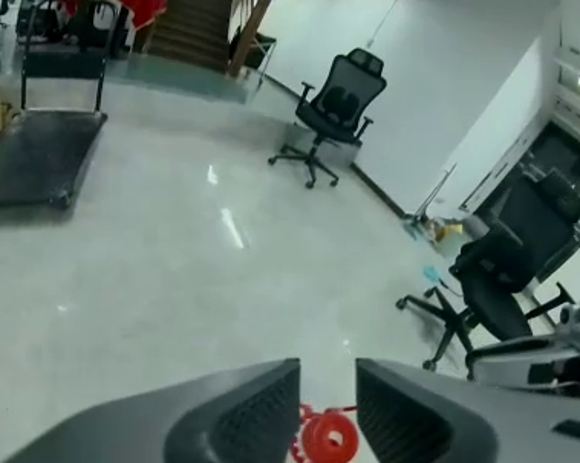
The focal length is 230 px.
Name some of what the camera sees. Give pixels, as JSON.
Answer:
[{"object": "red cap", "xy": [329, 437]}]

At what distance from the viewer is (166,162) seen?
1.40 metres

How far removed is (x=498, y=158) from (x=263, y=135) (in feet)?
9.76

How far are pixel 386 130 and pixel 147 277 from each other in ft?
8.68

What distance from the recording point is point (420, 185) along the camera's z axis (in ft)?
6.95

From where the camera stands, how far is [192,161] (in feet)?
4.97

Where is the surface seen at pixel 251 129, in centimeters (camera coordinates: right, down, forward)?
(-36.6, -93.6, 206.4)

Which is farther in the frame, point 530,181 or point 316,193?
point 316,193

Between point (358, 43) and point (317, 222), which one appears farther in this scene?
point (358, 43)

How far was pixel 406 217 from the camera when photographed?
7.413 ft

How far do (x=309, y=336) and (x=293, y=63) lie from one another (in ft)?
15.96

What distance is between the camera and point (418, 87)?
2.05m

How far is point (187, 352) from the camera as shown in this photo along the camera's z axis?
26.16 inches

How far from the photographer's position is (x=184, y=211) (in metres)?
1.14

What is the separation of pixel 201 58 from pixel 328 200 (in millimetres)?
2997

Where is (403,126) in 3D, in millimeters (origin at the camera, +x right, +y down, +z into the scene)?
(1202, -1194, 2238)

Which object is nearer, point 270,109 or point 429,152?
point 429,152

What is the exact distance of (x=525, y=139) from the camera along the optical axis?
8.210 feet
